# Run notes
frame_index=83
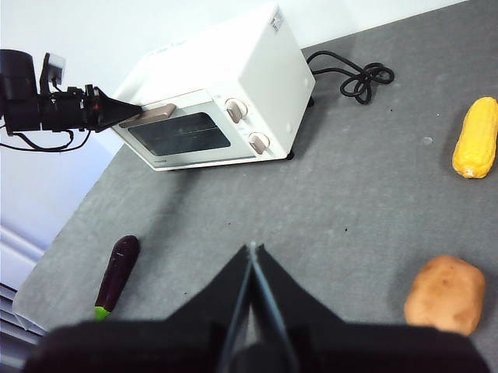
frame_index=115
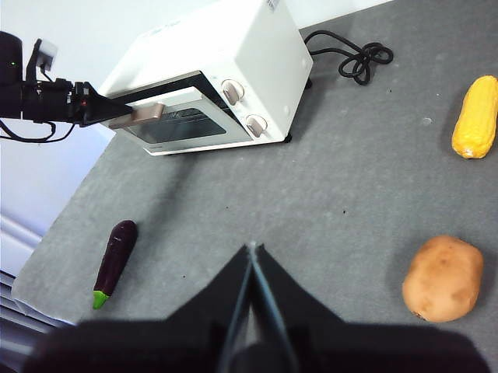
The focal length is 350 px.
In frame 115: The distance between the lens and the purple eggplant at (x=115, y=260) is 0.65 m.
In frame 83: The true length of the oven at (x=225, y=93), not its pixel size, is 0.42 m.
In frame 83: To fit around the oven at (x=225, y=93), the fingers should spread 0.27 m.
